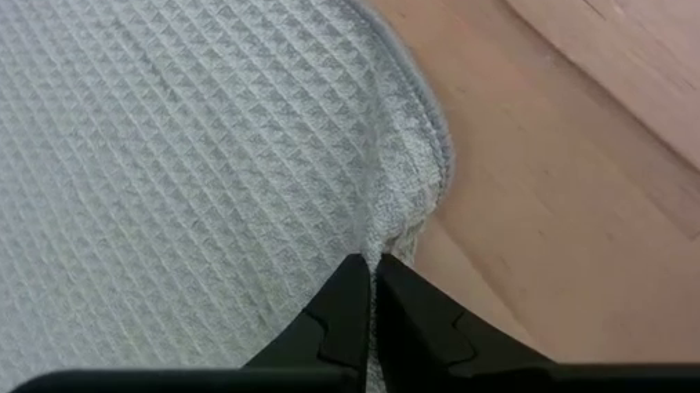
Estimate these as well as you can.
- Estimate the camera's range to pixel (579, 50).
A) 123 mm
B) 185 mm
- A) 123 mm
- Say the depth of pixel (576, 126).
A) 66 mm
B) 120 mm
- B) 120 mm
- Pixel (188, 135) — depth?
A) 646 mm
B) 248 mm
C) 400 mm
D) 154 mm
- D) 154 mm
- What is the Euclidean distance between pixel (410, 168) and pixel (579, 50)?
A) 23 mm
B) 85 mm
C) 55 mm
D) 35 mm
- C) 55 mm
